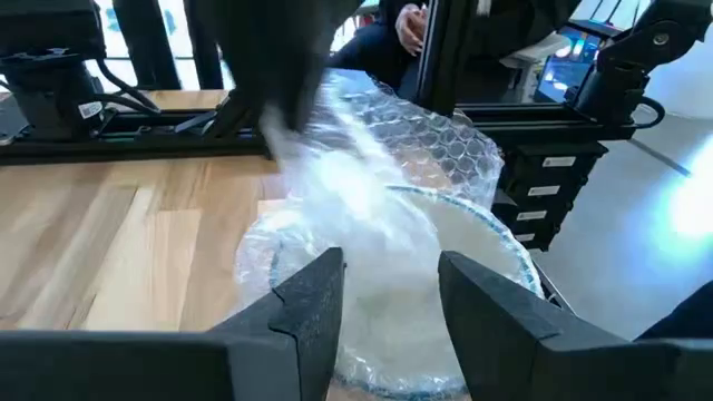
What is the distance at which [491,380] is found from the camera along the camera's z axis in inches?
2.90

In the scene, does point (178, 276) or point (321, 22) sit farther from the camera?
point (178, 276)

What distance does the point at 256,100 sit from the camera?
0.123 m

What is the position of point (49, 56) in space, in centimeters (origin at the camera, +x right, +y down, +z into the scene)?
(-24.6, -11.7, 28.3)

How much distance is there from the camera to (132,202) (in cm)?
25.9

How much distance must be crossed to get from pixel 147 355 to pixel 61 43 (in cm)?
35.7

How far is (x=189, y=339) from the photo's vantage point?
3.5 centimetres

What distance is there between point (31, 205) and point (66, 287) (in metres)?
0.090

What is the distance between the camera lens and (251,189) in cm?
28.5

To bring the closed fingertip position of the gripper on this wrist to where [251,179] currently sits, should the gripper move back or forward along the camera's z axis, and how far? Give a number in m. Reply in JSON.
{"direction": "forward", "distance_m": 0.186}

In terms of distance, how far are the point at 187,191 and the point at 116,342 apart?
0.861 ft

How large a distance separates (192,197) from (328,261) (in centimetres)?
21.1

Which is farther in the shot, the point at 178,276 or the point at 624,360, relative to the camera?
the point at 178,276

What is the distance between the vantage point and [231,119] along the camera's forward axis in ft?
1.093

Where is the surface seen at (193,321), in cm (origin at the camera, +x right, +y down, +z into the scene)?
(-9.0, 6.3, 19.3)

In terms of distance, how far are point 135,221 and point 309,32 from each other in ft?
0.668

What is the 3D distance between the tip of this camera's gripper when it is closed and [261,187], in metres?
0.203

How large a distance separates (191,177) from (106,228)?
71 millimetres

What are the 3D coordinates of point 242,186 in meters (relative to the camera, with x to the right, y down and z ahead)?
(-0.094, -0.014, 0.288)

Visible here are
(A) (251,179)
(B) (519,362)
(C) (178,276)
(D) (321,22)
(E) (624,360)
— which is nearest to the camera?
(E) (624,360)

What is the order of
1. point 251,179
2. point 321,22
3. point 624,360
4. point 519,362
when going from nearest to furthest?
point 624,360, point 519,362, point 321,22, point 251,179

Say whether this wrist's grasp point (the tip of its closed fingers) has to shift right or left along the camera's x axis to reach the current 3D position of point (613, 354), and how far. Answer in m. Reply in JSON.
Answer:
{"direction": "right", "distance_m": 0.020}

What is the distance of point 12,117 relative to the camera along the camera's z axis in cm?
32.7

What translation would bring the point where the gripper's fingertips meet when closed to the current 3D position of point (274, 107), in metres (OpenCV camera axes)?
(-0.039, -0.052, 0.014)

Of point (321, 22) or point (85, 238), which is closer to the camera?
point (321, 22)

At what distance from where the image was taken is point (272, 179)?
300mm

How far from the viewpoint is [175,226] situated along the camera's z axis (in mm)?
244
